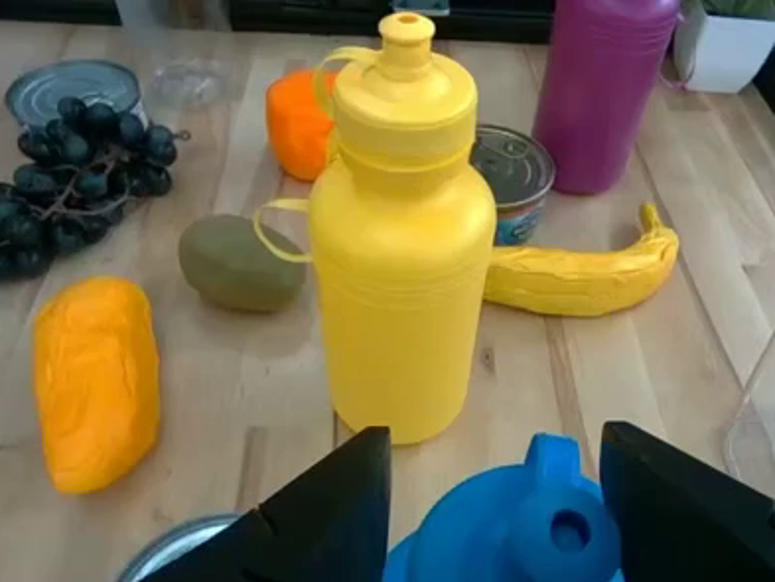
If a depth cutoff kept only the closer of the banana and the yellow bottle near (401, 208), would the banana be kept?
No.
If the wrist camera were aimed at the green fruit near (243, 279), which way should it pan to aim at the banana, right or left?
Right.
From the camera's viewpoint, would 'go left of the banana' be a good hint for finding the yellow bottle near (401, 208)?
Yes.
To keep the green fruit near (243, 279) from colliding with the yellow bottle near (401, 208), which sideways direction in the image should it not be moved, right or left?
Right.
Does the banana fail to be nearer the camera than the yellow bottle near (401, 208)?
Yes.
